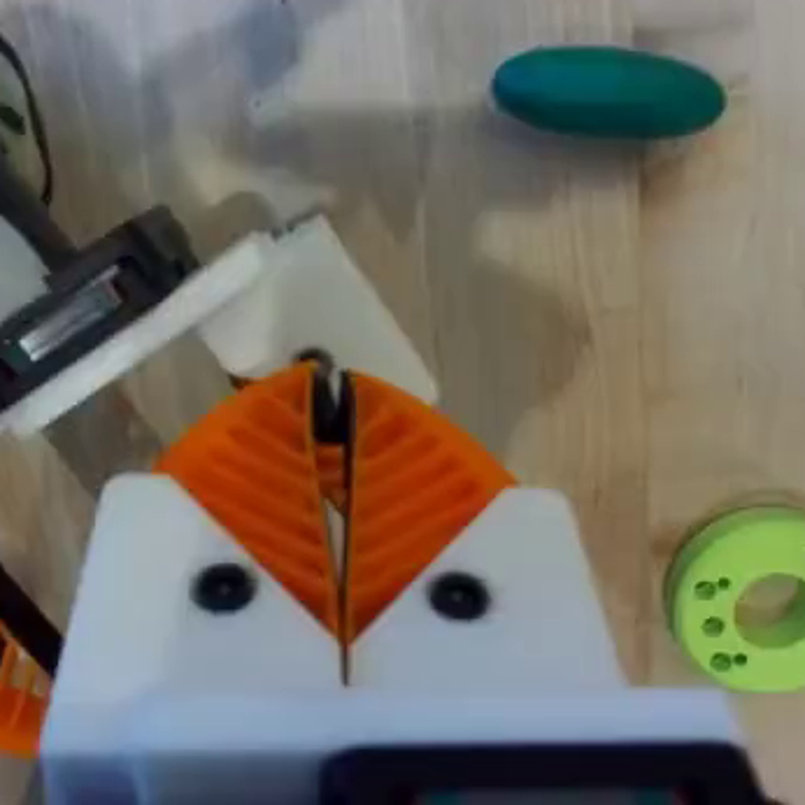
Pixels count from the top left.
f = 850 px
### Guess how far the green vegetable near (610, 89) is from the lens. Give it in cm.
Close to 32 centimetres.

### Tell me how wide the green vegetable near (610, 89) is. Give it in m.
Close to 0.03 metres.

